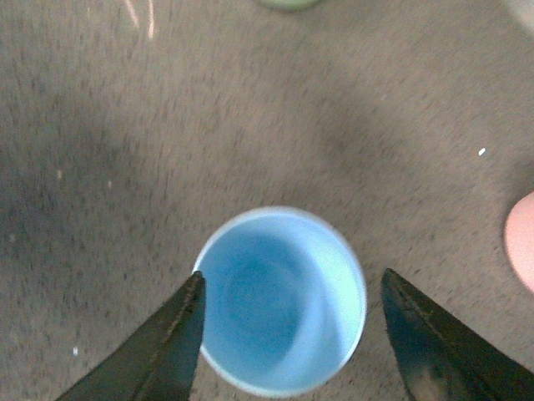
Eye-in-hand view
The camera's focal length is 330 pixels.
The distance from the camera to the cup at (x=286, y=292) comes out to 8.7 inches.
